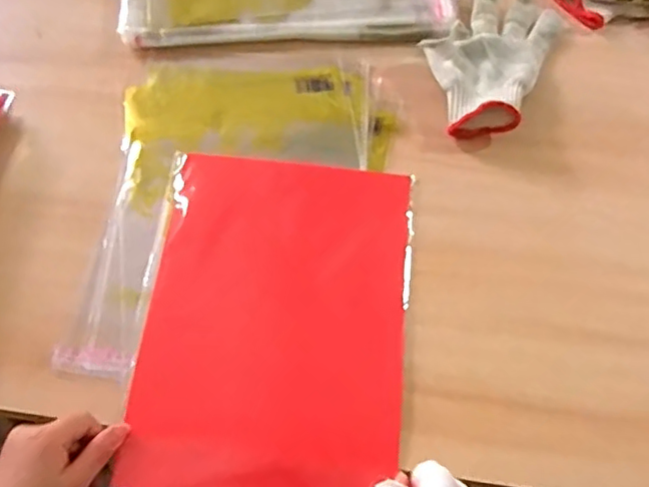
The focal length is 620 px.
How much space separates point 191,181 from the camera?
0.556m

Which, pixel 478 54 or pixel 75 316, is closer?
pixel 75 316

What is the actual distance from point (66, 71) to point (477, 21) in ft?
1.367

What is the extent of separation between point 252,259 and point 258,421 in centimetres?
13.8

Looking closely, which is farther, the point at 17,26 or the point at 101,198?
the point at 17,26

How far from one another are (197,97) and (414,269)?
267 millimetres

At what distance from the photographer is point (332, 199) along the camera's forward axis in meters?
0.558

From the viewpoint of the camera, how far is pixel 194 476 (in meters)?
0.446

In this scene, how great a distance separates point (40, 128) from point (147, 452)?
1.055 feet

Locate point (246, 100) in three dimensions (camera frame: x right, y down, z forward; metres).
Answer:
(-0.077, -0.138, 0.599)

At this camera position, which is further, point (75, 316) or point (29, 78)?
point (29, 78)

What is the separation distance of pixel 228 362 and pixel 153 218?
146 mm

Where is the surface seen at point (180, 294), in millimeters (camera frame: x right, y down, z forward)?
(-122, 43, 512)

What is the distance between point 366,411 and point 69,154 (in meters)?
0.351

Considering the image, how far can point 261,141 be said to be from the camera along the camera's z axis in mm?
575

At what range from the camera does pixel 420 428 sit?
472 millimetres

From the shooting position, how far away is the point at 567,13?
0.675 metres

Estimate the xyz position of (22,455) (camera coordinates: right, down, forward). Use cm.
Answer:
(-20.6, 14.4, 40.6)

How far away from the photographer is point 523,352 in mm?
503

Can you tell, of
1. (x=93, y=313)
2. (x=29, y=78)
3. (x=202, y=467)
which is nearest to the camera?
(x=202, y=467)

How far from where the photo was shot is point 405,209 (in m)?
0.560

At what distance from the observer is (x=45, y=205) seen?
21.04 inches

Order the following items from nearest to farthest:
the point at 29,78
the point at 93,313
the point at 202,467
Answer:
the point at 202,467 → the point at 93,313 → the point at 29,78
